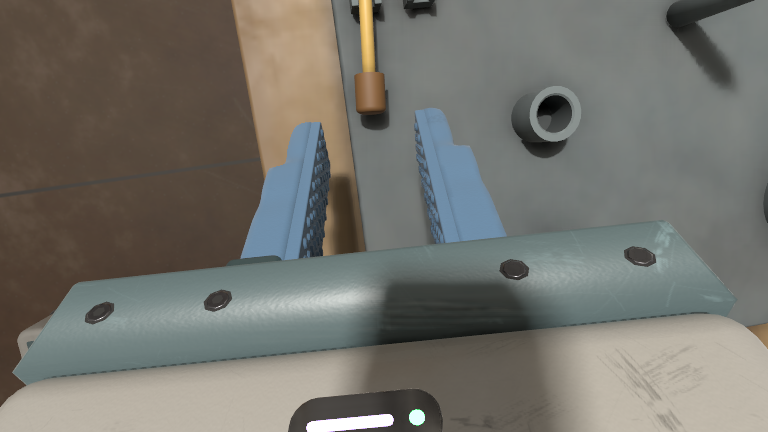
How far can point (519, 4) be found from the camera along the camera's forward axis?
0.658ft

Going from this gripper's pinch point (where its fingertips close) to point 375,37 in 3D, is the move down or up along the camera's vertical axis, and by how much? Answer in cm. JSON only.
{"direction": "up", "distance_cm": 5.2}

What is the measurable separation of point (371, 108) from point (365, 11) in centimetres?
4.0

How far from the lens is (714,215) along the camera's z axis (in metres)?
0.228

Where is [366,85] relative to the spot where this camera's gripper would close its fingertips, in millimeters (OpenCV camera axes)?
(-2, -26, 18)

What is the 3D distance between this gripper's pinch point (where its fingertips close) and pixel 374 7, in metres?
0.067

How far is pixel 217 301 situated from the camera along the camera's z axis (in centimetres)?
7.3

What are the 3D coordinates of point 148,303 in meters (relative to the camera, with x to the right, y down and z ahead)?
(-0.041, 0.015, 0.075)

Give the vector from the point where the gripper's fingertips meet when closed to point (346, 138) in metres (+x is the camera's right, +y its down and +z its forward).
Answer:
(-0.014, -0.010, 0.051)

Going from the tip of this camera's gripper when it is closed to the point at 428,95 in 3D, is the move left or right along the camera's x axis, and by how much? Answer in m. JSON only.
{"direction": "right", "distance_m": 0.026}

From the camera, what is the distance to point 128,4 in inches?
34.26

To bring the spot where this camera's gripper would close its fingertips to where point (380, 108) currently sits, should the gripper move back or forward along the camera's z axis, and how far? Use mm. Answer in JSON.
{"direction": "forward", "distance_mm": 21}

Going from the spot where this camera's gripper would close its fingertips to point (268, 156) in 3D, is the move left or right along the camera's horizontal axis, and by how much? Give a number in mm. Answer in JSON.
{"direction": "left", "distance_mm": 51}

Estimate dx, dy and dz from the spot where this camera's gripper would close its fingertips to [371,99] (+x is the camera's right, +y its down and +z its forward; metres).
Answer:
(0.000, -0.020, 0.019)

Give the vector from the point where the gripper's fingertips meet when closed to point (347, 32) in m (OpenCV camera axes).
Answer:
(-0.012, -0.054, 0.033)

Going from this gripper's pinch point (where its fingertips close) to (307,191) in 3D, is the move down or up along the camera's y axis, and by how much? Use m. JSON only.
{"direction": "down", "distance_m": 0.022}

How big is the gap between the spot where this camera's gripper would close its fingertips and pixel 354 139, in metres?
0.042

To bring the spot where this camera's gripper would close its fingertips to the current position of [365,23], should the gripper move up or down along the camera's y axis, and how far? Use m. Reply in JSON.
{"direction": "up", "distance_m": 0.052}
